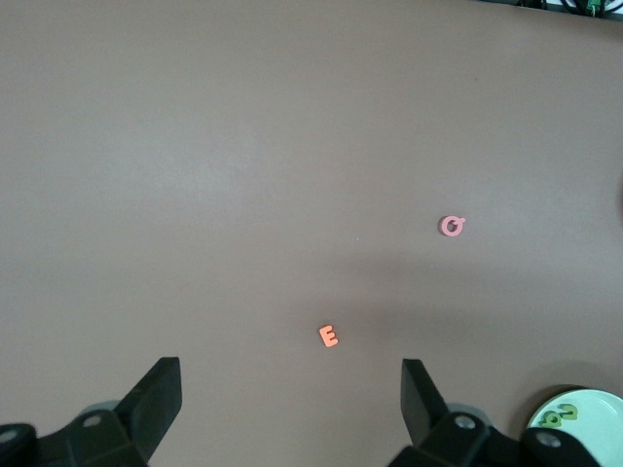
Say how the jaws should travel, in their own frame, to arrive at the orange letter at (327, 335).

right by 0.030 m, then down by 0.131 m, then forward by 0.426 m

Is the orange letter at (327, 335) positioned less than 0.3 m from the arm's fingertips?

no

